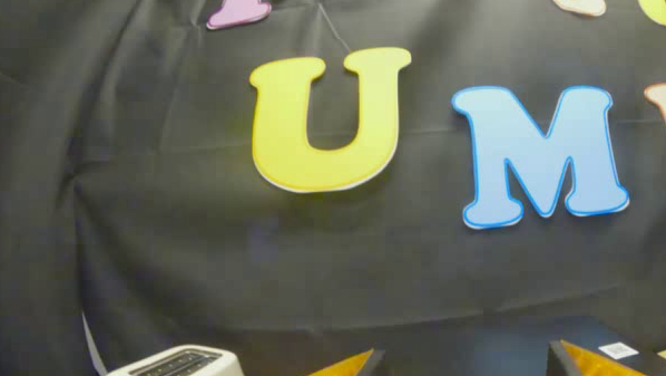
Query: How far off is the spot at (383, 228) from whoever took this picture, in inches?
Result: 24.3 in.
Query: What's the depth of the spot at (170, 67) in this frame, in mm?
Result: It's roughly 826 mm from the lens.
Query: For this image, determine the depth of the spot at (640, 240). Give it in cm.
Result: Roughly 48.7 cm from the viewpoint.
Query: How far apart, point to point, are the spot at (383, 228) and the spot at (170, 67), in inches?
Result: roughly 28.2 in
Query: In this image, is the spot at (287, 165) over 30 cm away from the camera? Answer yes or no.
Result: Yes.
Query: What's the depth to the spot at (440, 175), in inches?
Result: It's roughly 24.2 in from the lens.
